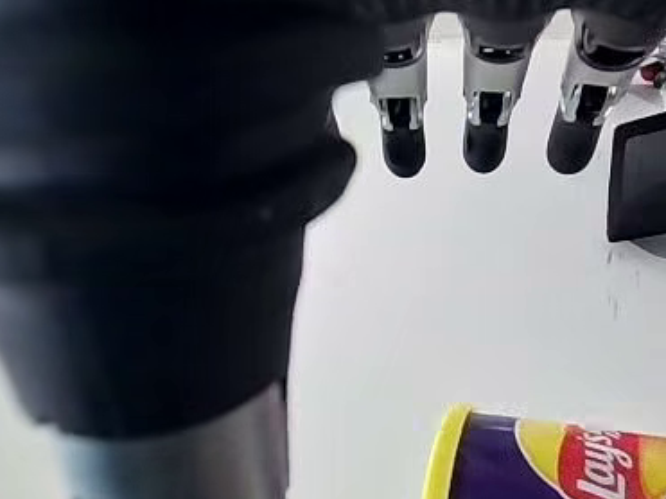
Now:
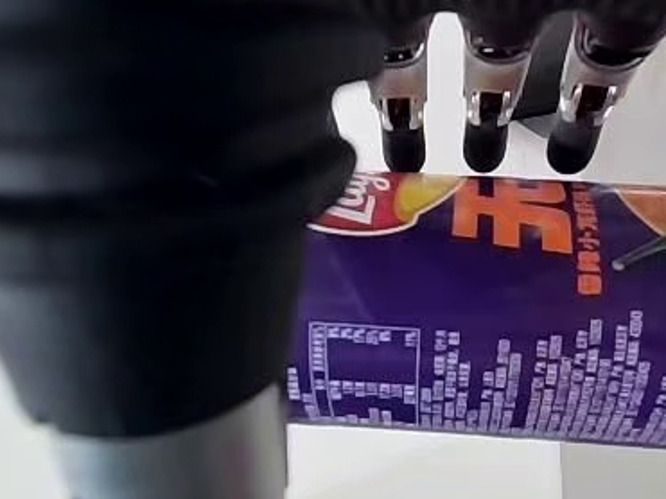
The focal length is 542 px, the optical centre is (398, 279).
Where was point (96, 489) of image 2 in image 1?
on the gripper
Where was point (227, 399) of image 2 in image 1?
on the gripper
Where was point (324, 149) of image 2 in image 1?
on the gripper
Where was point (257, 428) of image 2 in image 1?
on the gripper
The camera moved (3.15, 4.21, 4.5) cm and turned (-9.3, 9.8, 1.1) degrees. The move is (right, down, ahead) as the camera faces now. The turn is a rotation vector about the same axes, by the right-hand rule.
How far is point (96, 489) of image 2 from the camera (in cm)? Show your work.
Match in image 1: it moves with the camera, so can't triangulate
Depth ≈ 6.5 cm
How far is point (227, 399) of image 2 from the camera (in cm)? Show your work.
Match in image 1: it moves with the camera, so can't triangulate
Depth ≈ 6.4 cm
